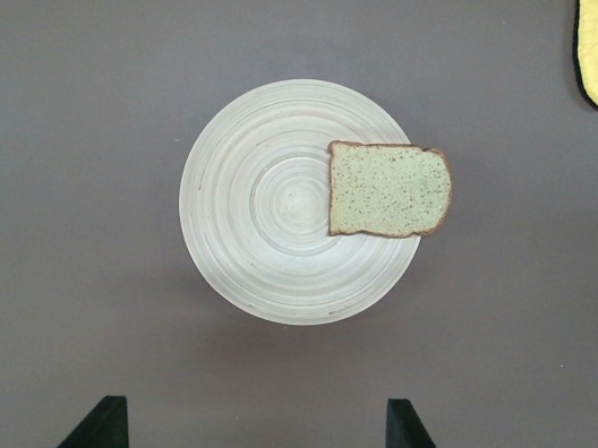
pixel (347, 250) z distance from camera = 56 centimetres
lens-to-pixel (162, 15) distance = 53 centimetres
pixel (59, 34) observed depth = 53 centimetres
